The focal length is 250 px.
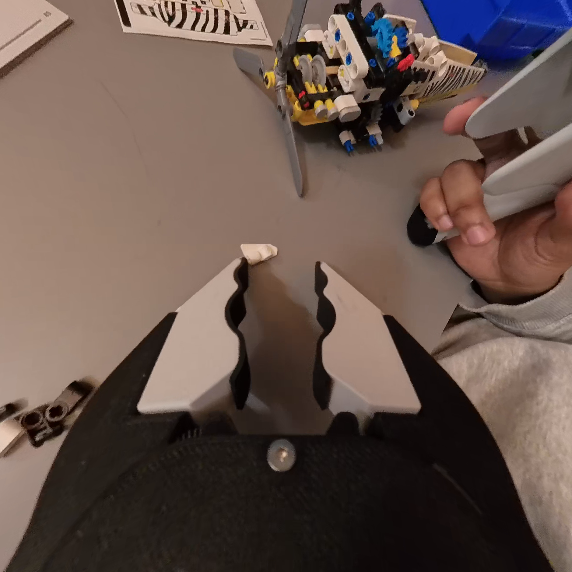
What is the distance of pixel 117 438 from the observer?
0.183ft

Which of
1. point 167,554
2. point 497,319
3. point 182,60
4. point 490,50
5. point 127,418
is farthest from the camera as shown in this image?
point 490,50

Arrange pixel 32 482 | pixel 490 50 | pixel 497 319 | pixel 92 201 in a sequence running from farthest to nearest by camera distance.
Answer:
1. pixel 490 50
2. pixel 497 319
3. pixel 92 201
4. pixel 32 482

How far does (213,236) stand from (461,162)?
0.171 m

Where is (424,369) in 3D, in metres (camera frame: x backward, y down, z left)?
(-0.073, 0.025, -0.041)

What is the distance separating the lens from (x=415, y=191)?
0.741ft

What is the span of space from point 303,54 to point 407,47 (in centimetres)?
6.9

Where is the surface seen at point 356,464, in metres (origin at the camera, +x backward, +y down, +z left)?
(-0.049, 0.036, -0.014)

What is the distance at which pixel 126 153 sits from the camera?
0.143 metres

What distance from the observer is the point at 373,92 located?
0.543ft

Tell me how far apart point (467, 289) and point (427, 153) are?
13.8 cm

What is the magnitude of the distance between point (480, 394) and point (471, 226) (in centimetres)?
12.1

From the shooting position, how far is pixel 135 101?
0.496ft

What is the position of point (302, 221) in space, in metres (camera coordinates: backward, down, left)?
(-0.176, -0.046, -0.011)

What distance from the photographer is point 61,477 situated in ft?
0.162

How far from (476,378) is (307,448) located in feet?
0.653

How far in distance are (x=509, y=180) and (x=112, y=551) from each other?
0.570ft

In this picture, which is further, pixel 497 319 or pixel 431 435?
pixel 497 319

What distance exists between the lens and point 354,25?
149 millimetres

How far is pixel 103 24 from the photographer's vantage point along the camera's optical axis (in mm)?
154

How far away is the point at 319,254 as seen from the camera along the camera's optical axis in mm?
175

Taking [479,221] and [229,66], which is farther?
[229,66]

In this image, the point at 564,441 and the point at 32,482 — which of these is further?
the point at 564,441
